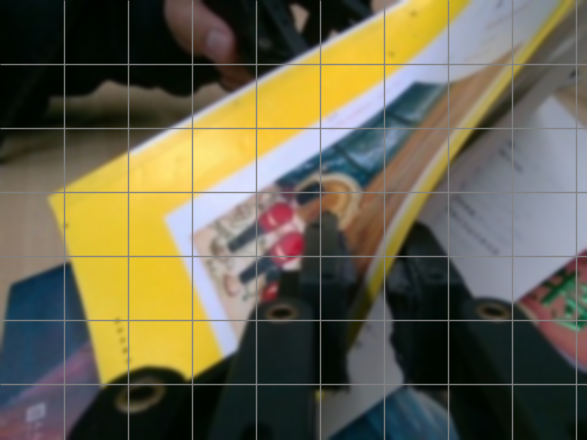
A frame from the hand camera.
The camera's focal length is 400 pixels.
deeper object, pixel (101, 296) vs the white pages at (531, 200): white pages at (531, 200)
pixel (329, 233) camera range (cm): 9.6
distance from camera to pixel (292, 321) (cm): 6.7
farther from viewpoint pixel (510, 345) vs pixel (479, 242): pixel (479, 242)
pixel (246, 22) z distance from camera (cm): 20.0
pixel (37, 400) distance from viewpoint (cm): 15.0
